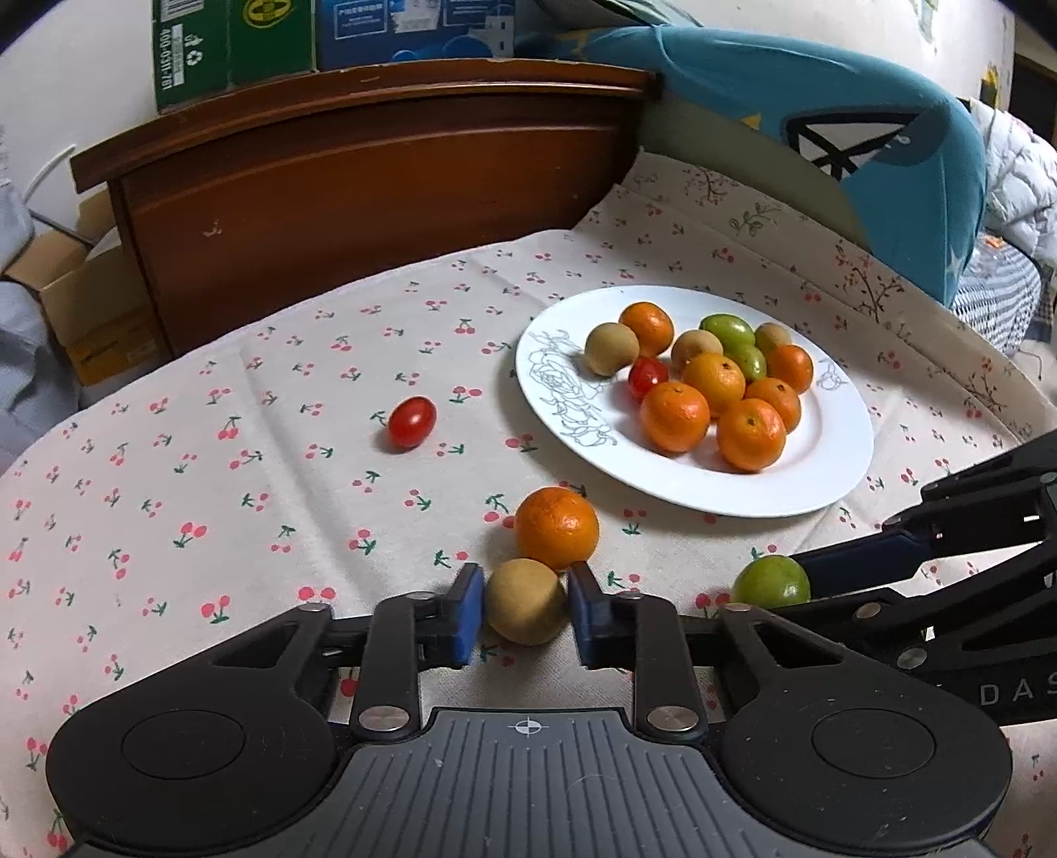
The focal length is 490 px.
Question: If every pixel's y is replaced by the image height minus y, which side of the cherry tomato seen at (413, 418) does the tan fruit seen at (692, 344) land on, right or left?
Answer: right

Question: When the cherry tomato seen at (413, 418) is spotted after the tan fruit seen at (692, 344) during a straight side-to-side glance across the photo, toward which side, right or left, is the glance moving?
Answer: left

